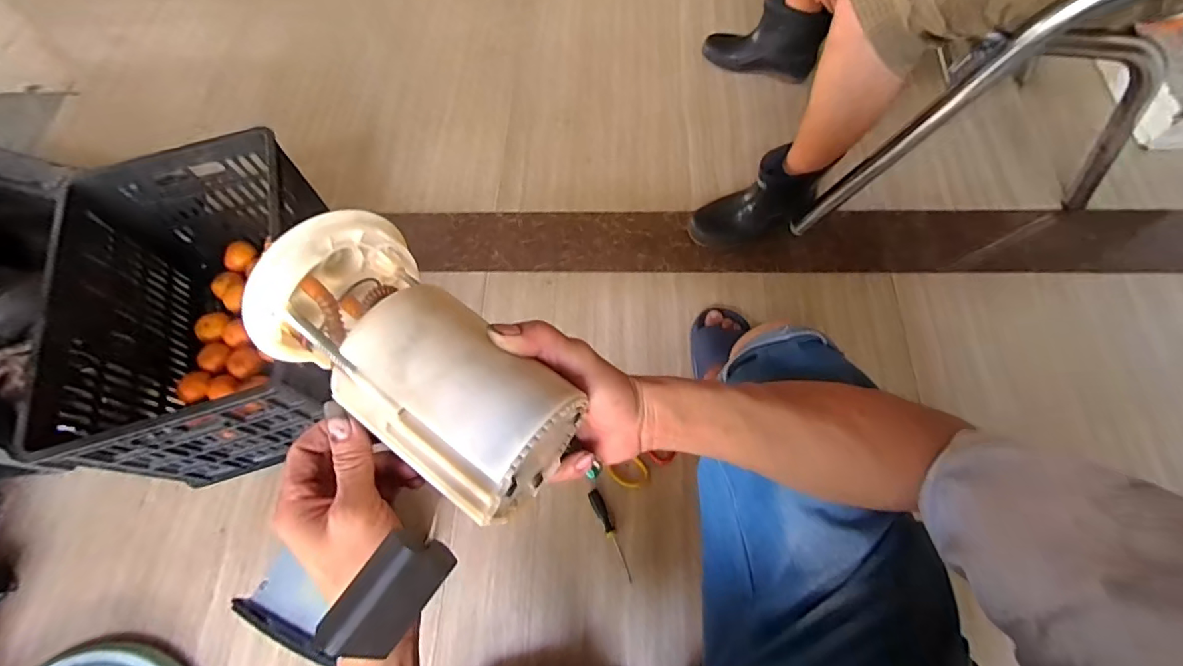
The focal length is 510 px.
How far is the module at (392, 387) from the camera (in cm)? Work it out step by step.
Edges: (272, 242), (556, 467)
Physical span across the line of sight: about 22.7 cm
Span in pixels = sqrt((556 - 272)^2 + (467 - 242)^2) = 362 px
Distance from the camera = focal length * physical span / span in pixels = 510 * 22.7 / 362 = 32.0 cm
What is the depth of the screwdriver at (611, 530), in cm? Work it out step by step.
Edges: (590, 488), (632, 581)
Physical span across the line of sight: about 16.2 cm
Span in pixels = sqrt((632 - 590)^2 + (581 - 488)^2) = 102 px
Distance from the camera = focal length * physical span / span in pixels = 510 * 16.2 / 102 = 81.0 cm
